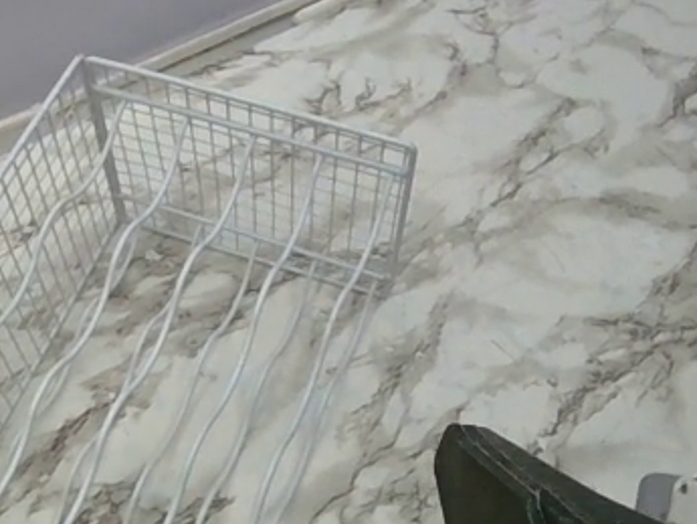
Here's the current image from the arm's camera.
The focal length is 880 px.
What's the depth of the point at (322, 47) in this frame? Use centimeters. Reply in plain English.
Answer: The depth of the point at (322, 47) is 72.9 cm.
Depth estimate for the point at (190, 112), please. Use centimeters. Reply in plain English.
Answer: Looking through the camera, the point at (190, 112) is about 50.8 cm away.
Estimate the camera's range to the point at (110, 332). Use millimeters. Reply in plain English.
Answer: From the viewpoint of this photo, the point at (110, 332) is 561 mm away.
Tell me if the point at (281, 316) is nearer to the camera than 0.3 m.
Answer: no
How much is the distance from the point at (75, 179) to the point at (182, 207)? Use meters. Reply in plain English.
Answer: The distance from the point at (75, 179) to the point at (182, 207) is 0.084 m.
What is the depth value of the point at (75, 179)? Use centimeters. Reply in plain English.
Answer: The point at (75, 179) lies at roughly 63.0 cm from the camera.
